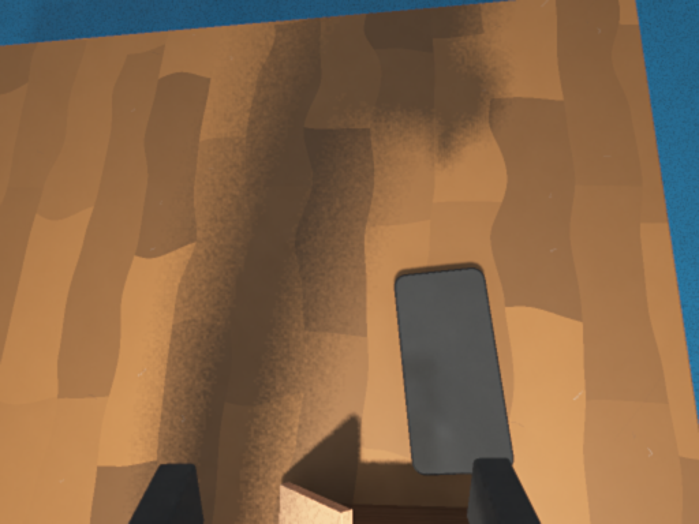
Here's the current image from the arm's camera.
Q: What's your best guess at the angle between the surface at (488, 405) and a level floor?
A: 0 degrees.
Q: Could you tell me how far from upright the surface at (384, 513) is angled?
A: 0 degrees.
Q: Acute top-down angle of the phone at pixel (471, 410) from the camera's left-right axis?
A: 86 degrees.
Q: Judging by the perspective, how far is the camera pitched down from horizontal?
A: 73 degrees.
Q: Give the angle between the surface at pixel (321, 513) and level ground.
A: 45 degrees.
